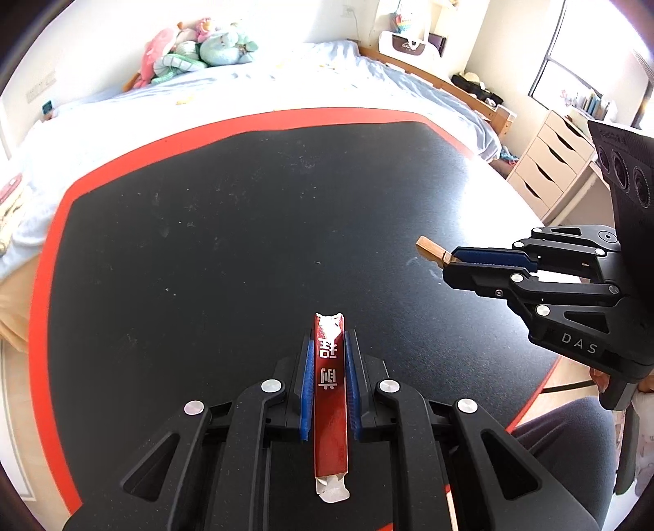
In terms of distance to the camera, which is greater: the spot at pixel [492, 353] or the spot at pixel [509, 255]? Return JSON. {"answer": "spot at pixel [492, 353]"}
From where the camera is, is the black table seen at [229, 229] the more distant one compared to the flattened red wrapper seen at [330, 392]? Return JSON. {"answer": true}
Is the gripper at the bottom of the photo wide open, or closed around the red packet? It is closed around the red packet.
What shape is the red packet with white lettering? It is a long, narrow rectangle.
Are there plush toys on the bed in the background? Yes, there are plush toys on the bed.
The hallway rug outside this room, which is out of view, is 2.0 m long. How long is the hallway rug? 2.0 m
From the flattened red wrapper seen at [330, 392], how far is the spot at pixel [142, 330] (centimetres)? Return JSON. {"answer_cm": 15.3}
